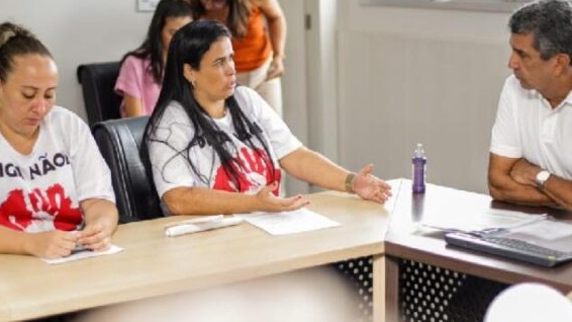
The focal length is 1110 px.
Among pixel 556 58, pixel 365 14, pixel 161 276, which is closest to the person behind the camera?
pixel 161 276

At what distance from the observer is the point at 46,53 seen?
2.77 m

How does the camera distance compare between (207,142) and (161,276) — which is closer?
(161,276)

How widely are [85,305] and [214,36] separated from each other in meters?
1.08

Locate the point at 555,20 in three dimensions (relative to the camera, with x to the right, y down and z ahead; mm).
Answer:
(701, -364, 2873)

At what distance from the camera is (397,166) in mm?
5245

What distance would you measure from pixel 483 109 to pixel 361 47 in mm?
865

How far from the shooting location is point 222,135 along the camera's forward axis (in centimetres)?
310

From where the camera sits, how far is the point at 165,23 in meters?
4.24

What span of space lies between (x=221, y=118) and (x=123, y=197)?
0.36 m

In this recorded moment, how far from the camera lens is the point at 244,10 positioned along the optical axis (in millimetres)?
4754

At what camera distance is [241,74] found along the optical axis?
195 inches

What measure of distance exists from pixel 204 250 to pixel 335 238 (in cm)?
33

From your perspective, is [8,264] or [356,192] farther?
[356,192]

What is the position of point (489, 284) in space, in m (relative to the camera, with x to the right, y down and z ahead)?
(0.49, 0.30, 2.68)

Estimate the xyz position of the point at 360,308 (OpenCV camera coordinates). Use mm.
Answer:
(194, 385, 2896)

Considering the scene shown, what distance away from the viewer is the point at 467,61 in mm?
4741

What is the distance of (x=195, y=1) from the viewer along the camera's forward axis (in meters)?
4.75

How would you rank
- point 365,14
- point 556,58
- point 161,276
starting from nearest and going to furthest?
point 161,276, point 556,58, point 365,14

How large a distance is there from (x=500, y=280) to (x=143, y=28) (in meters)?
2.69

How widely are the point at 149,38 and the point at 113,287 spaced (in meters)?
2.09

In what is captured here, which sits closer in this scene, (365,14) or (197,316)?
(197,316)

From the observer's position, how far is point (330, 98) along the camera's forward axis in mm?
5532
